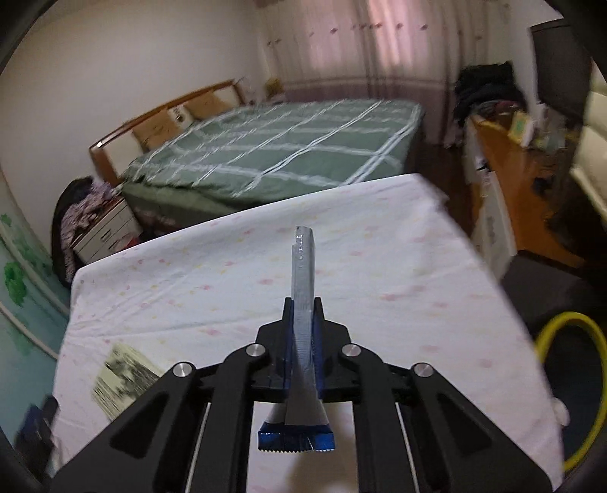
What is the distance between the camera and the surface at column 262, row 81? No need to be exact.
106 inches
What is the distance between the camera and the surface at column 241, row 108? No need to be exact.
88 inches
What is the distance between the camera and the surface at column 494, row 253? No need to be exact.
21 inches
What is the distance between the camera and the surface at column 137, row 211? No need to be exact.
58 inches
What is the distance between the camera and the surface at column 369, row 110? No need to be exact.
56 inches
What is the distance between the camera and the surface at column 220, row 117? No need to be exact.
78 inches
